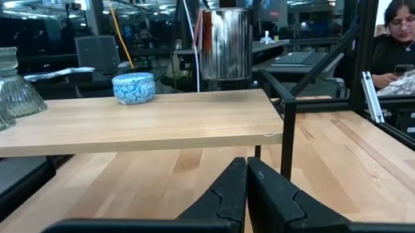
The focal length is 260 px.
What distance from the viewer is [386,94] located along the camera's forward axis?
2.719 feet

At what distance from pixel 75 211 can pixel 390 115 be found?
0.836 metres

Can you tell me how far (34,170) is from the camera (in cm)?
48.1

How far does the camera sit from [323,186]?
0.401 meters

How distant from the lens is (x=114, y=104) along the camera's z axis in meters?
0.396

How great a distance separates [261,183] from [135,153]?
522mm

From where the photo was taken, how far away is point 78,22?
323.9cm

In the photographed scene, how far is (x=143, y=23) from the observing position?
321.0cm

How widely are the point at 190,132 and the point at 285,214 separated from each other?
210 mm

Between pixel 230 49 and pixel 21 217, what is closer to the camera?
pixel 230 49

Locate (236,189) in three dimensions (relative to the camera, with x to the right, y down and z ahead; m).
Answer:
(0.008, 0.021, 0.073)

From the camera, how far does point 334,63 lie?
0.722 meters

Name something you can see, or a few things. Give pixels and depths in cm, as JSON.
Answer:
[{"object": "blue holder", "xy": [135, 87], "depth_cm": 38.4}]

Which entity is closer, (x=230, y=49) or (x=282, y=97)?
(x=282, y=97)

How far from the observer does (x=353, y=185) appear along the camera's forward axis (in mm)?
396

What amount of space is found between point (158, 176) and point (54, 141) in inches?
8.87

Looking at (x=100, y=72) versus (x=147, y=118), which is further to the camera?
(x=100, y=72)

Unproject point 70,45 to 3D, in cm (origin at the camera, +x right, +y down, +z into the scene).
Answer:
(-170.1, -88.7, 330.4)
